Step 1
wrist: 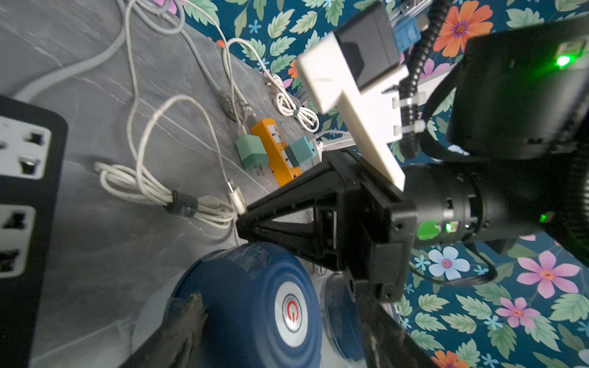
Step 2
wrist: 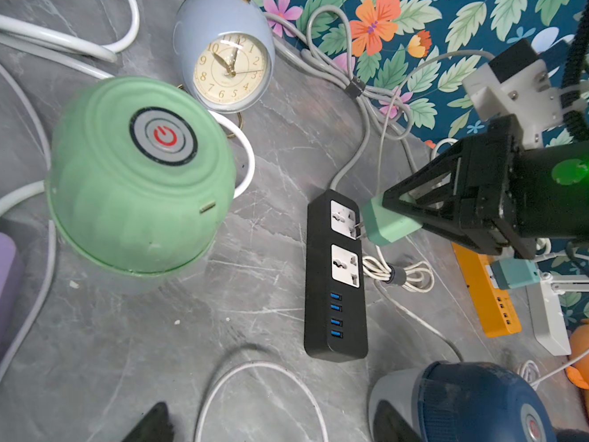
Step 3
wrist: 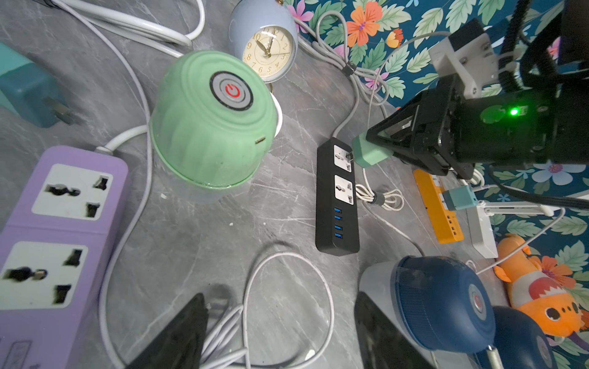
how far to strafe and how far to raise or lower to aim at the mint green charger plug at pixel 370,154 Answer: 11.1 cm to the right and 0.2 cm up
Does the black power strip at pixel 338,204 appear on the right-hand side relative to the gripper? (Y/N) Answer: Y
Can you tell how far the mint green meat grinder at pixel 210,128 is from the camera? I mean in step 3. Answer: 12.1 cm
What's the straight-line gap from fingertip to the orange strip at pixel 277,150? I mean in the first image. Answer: 29.3 cm
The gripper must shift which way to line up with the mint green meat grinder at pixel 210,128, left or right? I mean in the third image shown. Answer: left
